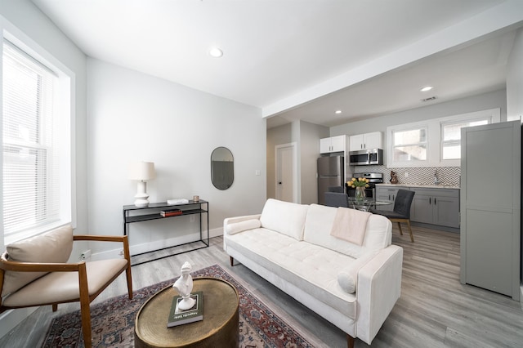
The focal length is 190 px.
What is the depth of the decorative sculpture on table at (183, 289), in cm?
111.0
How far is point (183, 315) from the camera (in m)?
1.052
